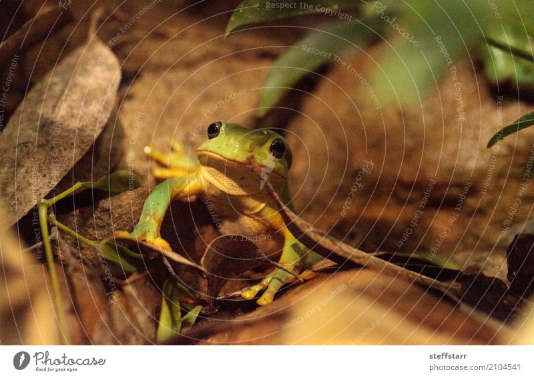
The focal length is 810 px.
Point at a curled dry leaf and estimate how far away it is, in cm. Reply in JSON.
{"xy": [231, 261], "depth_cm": 21.4}
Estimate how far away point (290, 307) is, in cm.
21.2
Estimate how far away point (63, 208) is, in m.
0.21
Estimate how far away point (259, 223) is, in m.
0.22
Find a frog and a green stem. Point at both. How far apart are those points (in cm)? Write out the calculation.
Frog: pixel (231, 197), depth ≈ 21.7 cm
Green stem: pixel (52, 270), depth ≈ 20.9 cm
Gap across the image ≈ 5.0 cm
Depth gap = 21.7 - 20.9 = 0.8 cm
Straight-line distance = sqrt(gap across the image^2 + depth gap^2) = sqrt(5.0^2 + 0.8^2) = 5.1 cm
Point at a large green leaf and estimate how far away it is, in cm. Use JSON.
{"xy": [314, 57], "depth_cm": 22.0}
